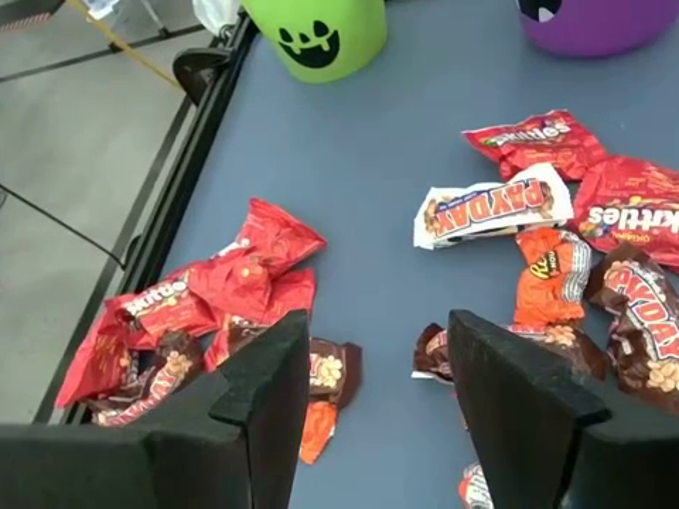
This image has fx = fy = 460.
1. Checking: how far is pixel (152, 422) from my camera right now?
Approx. 6.1 centimeters.
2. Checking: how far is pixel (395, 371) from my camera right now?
Approx. 27.6 centimeters.
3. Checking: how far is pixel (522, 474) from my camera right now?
Approx. 7.2 centimeters.
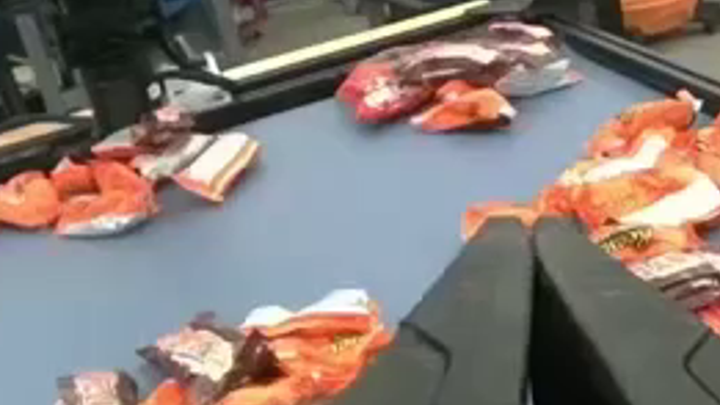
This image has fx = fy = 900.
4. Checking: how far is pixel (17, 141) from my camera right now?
Approx. 76.9 centimeters.
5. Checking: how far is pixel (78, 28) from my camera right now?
Approx. 68.1 centimeters.
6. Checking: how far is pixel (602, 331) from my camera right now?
Approx. 7.5 centimeters.
